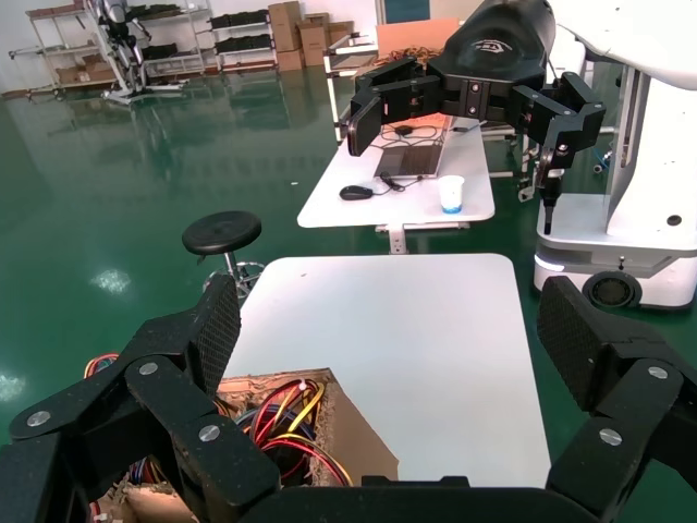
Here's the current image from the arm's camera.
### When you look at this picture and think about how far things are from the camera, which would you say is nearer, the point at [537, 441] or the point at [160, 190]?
point at [537, 441]

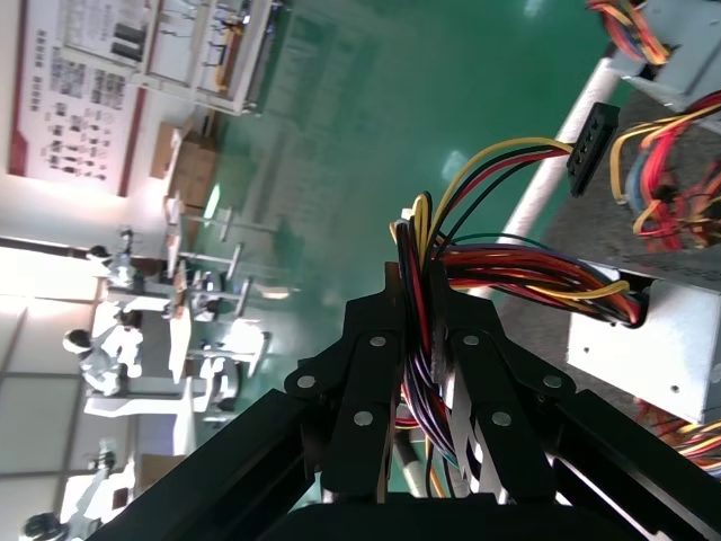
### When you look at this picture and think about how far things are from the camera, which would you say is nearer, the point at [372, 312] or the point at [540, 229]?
point at [372, 312]

